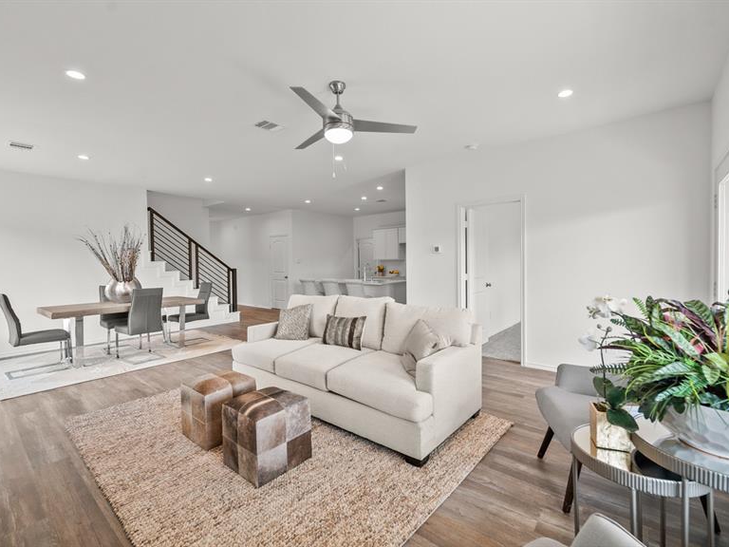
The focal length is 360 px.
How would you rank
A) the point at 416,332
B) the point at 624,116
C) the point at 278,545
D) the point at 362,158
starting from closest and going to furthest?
the point at 278,545
the point at 416,332
the point at 624,116
the point at 362,158

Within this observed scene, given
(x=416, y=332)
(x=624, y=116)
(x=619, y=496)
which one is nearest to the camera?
(x=619, y=496)

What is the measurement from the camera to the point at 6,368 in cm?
458

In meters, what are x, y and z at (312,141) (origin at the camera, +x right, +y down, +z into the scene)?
(-0.43, -1.10, 3.06)

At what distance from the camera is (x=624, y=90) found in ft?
9.84

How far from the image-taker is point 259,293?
33.9 feet

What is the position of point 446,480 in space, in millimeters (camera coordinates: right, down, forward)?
(473, 1189, 2087)

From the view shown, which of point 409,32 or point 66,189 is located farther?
point 66,189

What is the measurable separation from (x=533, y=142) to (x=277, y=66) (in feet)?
9.88

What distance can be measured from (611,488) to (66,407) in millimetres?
4204

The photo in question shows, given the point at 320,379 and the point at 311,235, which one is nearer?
the point at 320,379

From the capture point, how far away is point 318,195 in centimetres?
737

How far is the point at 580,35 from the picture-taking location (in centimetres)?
224

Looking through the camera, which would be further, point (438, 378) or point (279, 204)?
point (279, 204)

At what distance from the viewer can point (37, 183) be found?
5.51 meters

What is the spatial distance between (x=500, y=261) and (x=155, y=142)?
18.0ft

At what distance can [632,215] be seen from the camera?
143 inches

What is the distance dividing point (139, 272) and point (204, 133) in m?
3.80

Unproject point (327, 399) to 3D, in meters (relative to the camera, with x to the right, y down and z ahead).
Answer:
(-0.27, 0.93, 2.69)

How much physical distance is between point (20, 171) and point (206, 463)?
5585 mm

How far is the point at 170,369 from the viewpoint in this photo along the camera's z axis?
14.4 feet

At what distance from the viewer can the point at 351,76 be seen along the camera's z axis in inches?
105

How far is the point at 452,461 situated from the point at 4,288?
654cm
